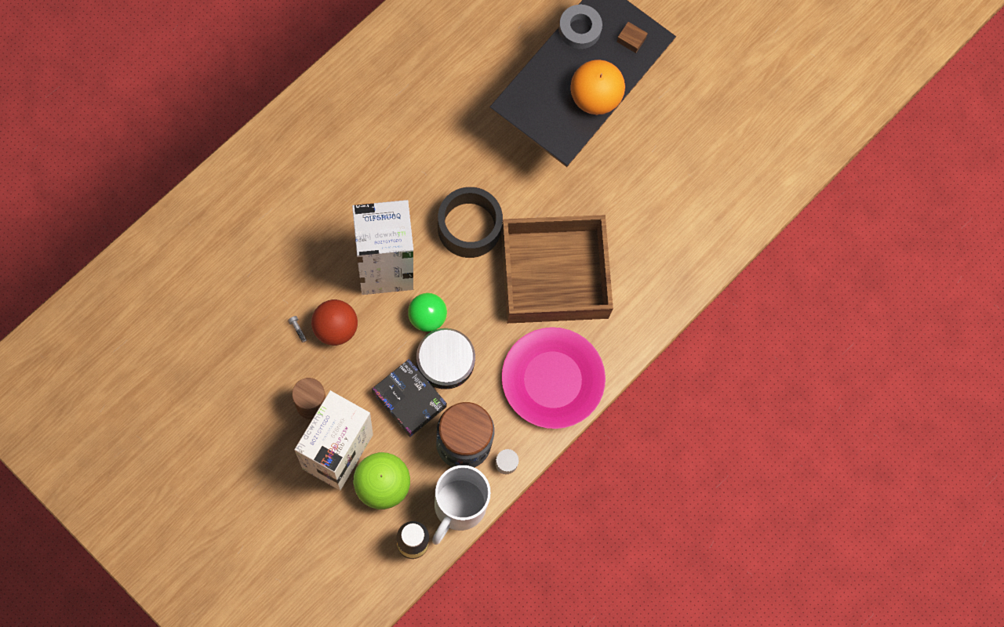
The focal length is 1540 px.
- Please compute the straight-line distance between the box @ [409, 397] and the surface at [809, 180]. Give it in feet.
- About 2.3 feet apart.
- How far into the scene is the bottle @ [412, 540], counting from the camera, in feet?
- Close to 6.8 feet.
- How far is the block @ [631, 37] located from the bottle @ [412, 540], in feet?
- Estimated: 2.6 feet.
- Depth to the ball @ [427, 312], please. Give it in feet.
- That's 7.2 feet.
